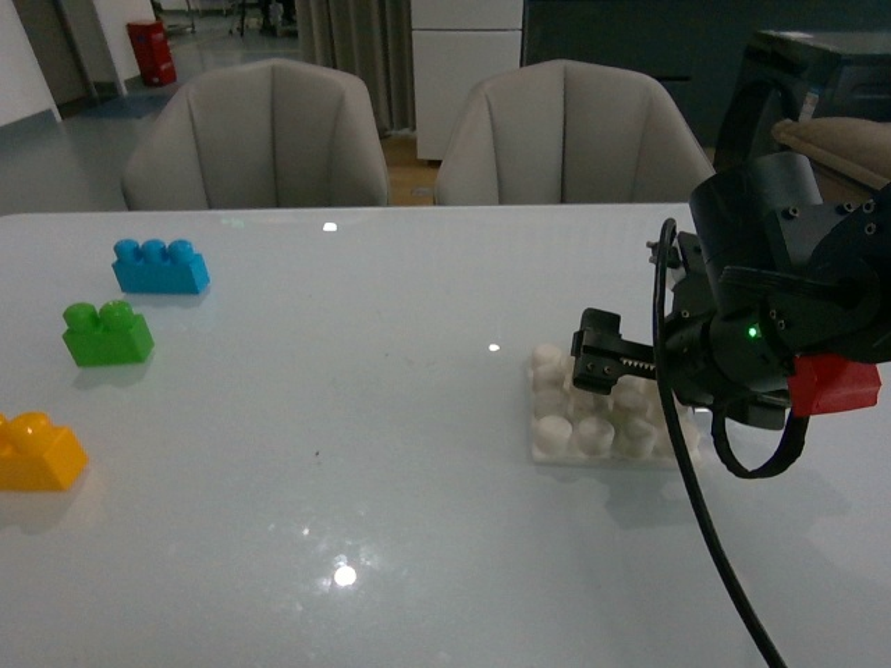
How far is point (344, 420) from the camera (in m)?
0.473
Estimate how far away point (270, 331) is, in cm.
55.3
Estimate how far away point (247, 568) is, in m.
0.353
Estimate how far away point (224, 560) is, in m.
0.365
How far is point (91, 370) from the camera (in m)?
0.514
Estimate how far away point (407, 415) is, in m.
0.430
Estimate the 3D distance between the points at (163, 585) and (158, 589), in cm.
0.5
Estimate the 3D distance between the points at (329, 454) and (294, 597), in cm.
12.8
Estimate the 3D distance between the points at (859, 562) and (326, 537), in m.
0.348
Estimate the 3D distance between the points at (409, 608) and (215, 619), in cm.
11.8
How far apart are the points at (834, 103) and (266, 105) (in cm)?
156.0
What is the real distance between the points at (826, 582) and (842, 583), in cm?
1.0
